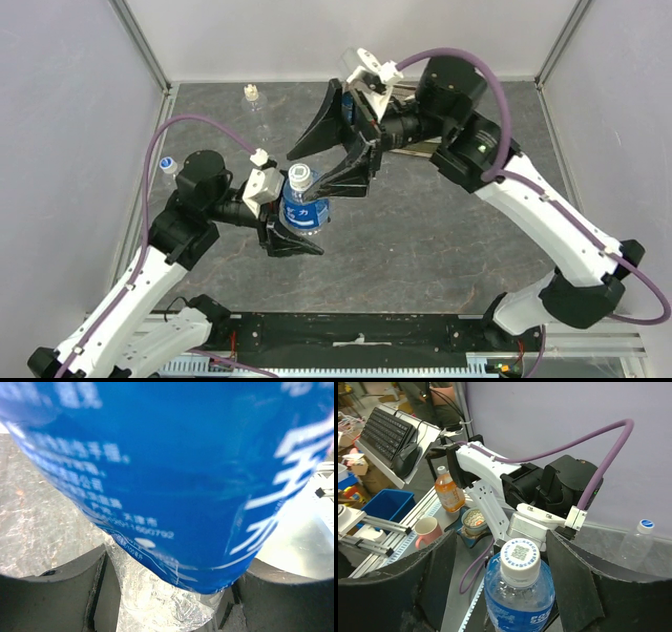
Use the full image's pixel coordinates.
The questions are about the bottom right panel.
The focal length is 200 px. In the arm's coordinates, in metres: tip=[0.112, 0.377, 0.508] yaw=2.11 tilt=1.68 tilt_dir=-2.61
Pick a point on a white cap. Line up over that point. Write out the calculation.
White cap: at (519, 561)
Going straight down, the gripper lands at: (502, 544)
Error right in the picture: about 0.012 m
Error up in the picture: about -0.014 m
Picture right, in the arm's axes = (cos(yaw), sin(yaw)) = (cos(2.11), sin(2.11)) = (-0.513, 0.858)
Picture up, in the arm's axes = (-sin(yaw), cos(yaw)) = (-0.858, -0.513)
Move = error right * picture right + error up * picture up = 0.012 * (-0.513, 0.858) + (-0.014) * (-0.858, -0.513) = (0.006, 0.017) m
New position = tip + move = (0.112, 0.377) + (0.006, 0.017) = (0.118, 0.394) m
Distance to move = sqrt(0.006^2 + 0.017^2) = 0.018 m
Lined up before the move (within 0.02 m)? 0.018 < 0.02, so yes
